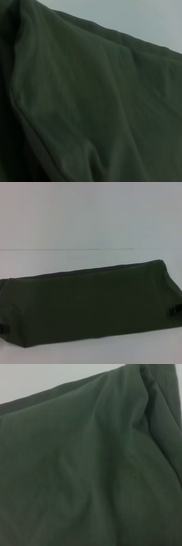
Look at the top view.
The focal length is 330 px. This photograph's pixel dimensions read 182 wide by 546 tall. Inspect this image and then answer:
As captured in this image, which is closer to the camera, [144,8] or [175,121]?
[175,121]

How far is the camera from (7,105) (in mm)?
221

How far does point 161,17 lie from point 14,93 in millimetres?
435

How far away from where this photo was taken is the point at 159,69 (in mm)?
463

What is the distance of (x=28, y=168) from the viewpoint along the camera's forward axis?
214 millimetres

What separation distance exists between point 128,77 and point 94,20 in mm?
76

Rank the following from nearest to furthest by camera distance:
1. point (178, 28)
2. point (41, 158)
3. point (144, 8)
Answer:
point (41, 158) → point (144, 8) → point (178, 28)

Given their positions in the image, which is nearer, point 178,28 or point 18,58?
point 18,58

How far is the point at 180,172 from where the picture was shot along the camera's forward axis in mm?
380

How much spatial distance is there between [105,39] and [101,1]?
2.65 inches

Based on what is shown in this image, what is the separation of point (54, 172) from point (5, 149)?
0.035 m

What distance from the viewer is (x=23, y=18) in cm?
22.2

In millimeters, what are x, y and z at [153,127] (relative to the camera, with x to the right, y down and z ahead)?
(67, 39, 377)

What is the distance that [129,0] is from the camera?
50.2 centimetres

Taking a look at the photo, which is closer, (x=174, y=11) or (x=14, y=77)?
(x=14, y=77)

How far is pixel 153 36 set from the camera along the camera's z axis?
1.689 ft

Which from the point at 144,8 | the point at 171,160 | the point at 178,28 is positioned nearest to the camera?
the point at 171,160

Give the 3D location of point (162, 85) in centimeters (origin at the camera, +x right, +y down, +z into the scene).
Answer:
(9.2, -0.8, 44.7)

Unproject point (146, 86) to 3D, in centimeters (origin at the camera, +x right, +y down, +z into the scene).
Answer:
(6.6, -0.6, 41.2)

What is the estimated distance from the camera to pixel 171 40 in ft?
1.880

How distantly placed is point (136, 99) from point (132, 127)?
0.146 ft

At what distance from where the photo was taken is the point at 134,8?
1.649ft

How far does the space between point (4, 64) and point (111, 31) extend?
0.679ft
